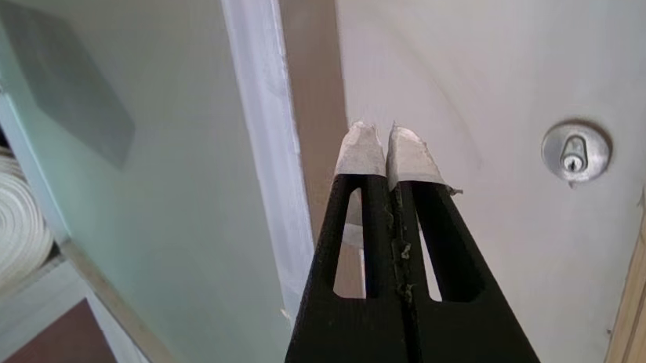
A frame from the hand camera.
Query: How far from the camera would you say the spot at pixel (81, 224) is?
Result: 0.643 metres
Query: How far from the camera would you say the spot at pixel (466, 29) is?
Result: 0.282 metres
Query: How far from the camera would you say the spot at pixel (564, 81) is?
Result: 0.264 metres
